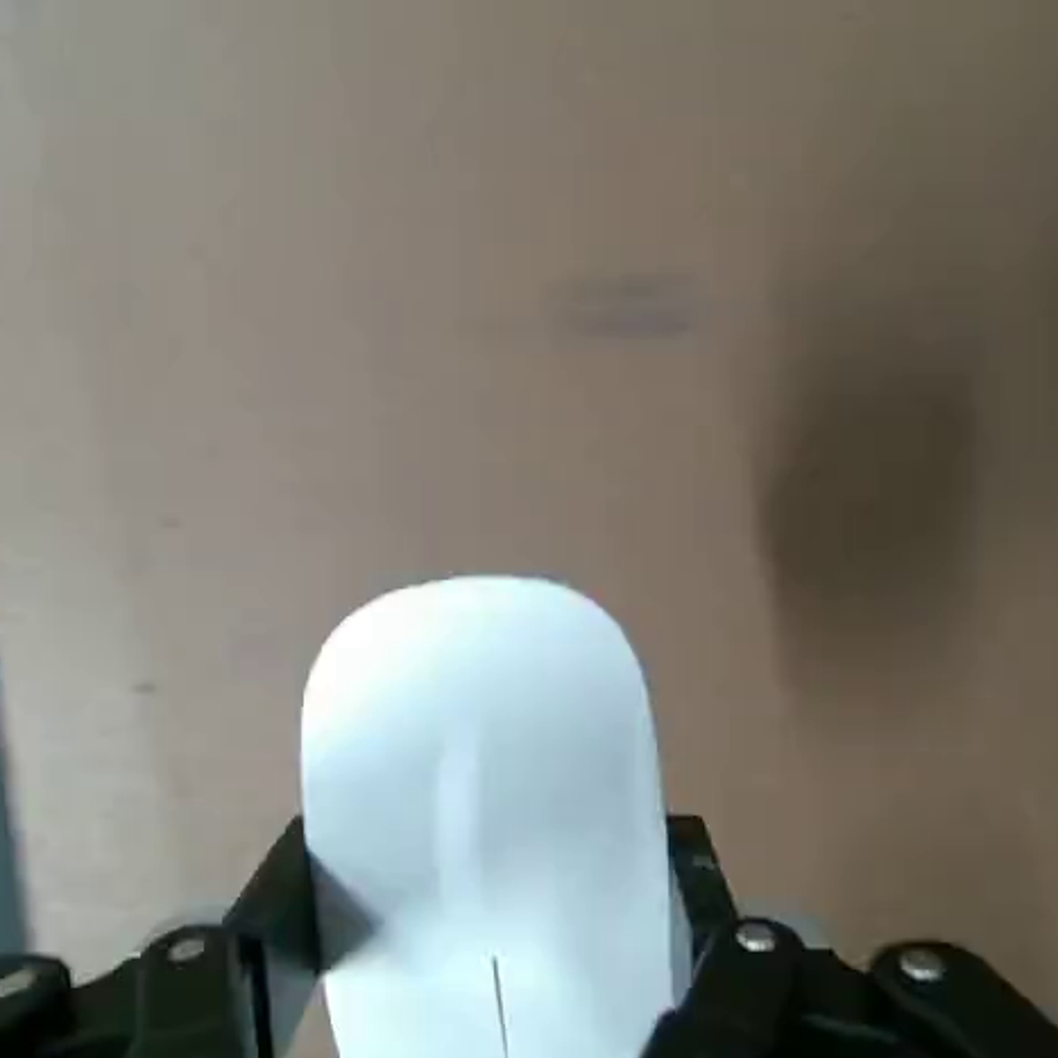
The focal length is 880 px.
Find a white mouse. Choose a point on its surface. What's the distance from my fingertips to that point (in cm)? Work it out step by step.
Where the fingertips would meet: pixel (503, 845), depth ≈ 15.6 cm
White mouse: pixel (485, 800), depth ≈ 13.5 cm
Ahead = object depth − fingertip depth = 13.5 − 15.6 = -2.1 cm
Right of the fingertips ≈ -0.2 cm
Down from the fingertips ≈ -1.4 cm
Distance = √(ahead² + right² + down²) = √((-2.1)² + (-0.2)² + (-1.4)²) = 2.5 cm
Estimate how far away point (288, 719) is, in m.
0.288
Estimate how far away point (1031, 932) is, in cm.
28.1
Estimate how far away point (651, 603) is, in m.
0.279
